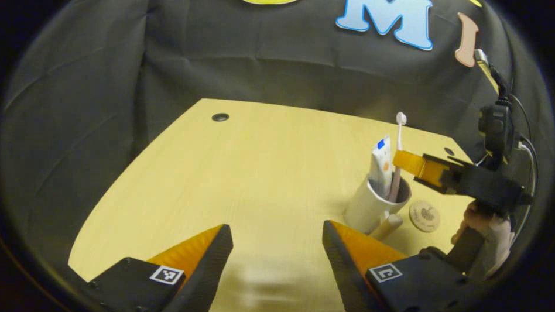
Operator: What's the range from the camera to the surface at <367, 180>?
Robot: 245 millimetres.
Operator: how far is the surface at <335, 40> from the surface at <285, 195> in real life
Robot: 624 millimetres.
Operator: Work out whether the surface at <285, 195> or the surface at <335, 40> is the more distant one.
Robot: The surface at <335, 40>.
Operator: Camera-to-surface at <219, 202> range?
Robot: 307 millimetres.
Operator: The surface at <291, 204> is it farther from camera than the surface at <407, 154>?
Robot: Yes.
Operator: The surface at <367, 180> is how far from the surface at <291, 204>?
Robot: 142 millimetres.
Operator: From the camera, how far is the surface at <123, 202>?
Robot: 261 millimetres.
